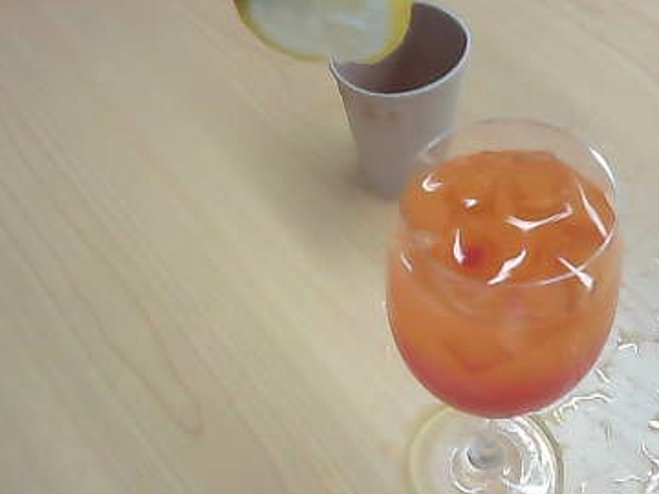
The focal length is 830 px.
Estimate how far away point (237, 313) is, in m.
0.468
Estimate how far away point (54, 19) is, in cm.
61.6
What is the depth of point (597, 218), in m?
0.252
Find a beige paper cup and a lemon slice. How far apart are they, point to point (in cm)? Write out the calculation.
Beige paper cup: pixel (399, 97), depth: about 42.6 cm
Lemon slice: pixel (339, 6), depth: about 20.2 cm
Offset in the image plane: about 4.5 cm
Depth offset = 42.6 - 20.2 = 22.4 cm
Straight-line distance = sqrt(offset in the image plane^2 + depth offset^2) = sqrt(4.5^2 + 22.4^2) = 22.8 cm
